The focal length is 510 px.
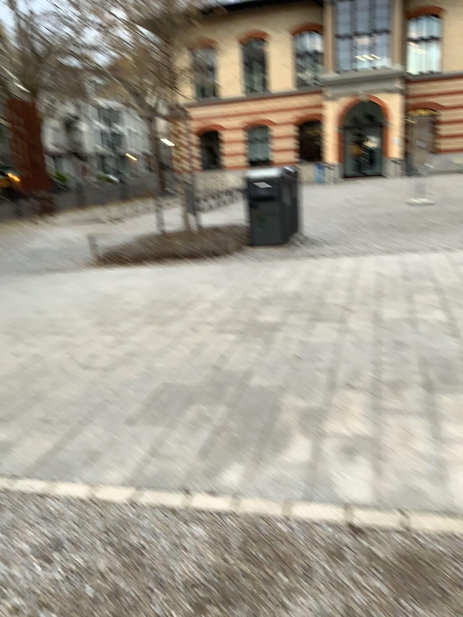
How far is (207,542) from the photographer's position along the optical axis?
2092 millimetres

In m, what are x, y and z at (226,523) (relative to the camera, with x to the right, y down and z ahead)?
(-0.02, 0.95, 2.20)

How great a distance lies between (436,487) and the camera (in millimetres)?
2275

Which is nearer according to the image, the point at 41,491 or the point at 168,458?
the point at 41,491

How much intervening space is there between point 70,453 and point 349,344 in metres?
2.29

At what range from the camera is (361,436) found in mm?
2760

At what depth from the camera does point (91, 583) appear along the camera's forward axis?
76.3 inches

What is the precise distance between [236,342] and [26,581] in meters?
2.74

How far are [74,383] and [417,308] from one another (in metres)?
3.04

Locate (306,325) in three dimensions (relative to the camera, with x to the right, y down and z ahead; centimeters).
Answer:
(69, 21, 463)

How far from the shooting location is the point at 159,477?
8.43 feet

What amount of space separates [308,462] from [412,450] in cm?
53

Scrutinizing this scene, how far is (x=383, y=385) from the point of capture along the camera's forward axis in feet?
11.0

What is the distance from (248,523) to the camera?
7.21 ft

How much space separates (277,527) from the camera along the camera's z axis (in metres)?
2.16

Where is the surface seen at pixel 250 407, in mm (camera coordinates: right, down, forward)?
(129, 672, 3256)

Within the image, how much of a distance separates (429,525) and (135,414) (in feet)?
6.29

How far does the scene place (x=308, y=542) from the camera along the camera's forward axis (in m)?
2.06

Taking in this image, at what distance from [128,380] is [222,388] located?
2.69ft
